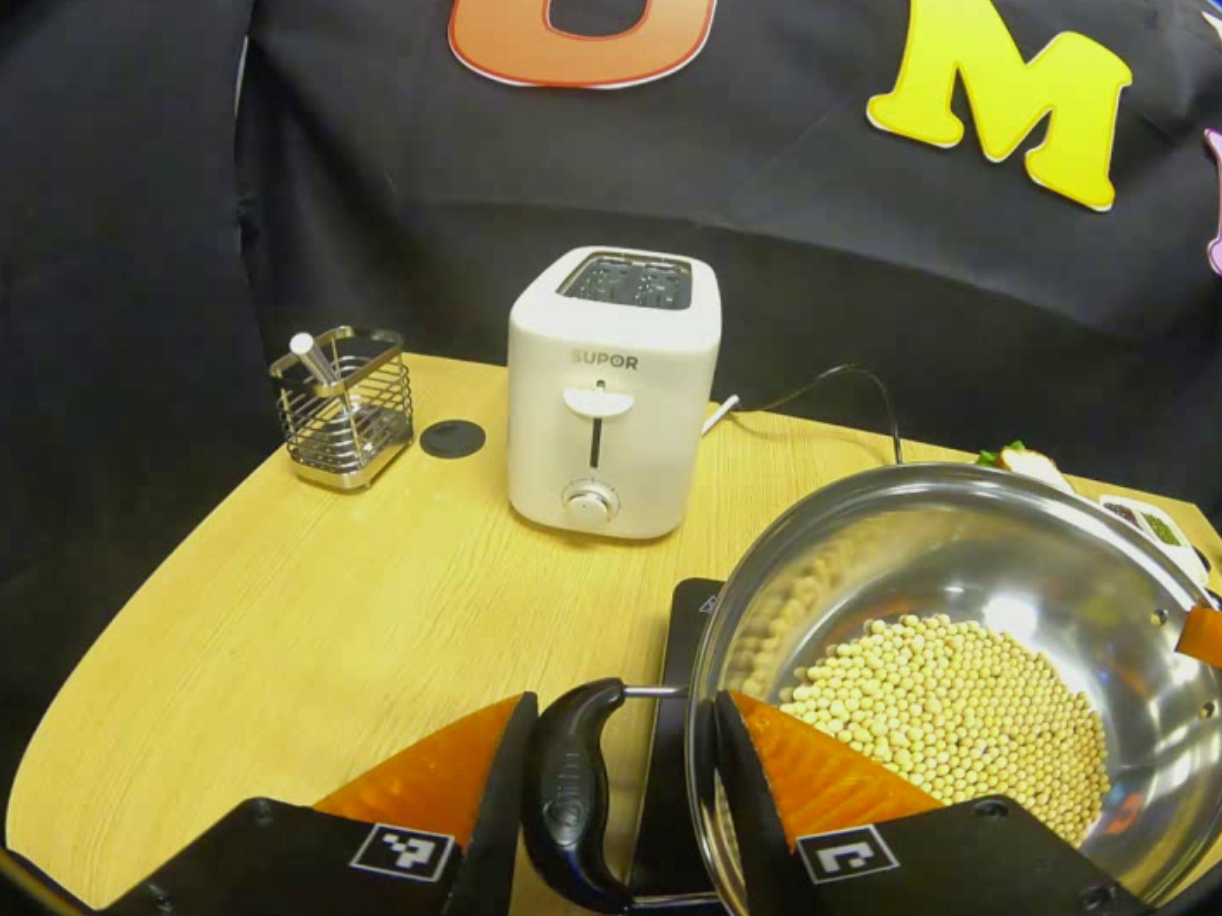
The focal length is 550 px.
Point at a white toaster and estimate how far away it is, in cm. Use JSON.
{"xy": [619, 313], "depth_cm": 28.3}
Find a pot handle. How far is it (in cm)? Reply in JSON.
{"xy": [566, 766], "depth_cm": 10.6}
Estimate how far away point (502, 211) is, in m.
0.493
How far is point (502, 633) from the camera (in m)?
0.276
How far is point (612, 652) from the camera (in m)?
0.276
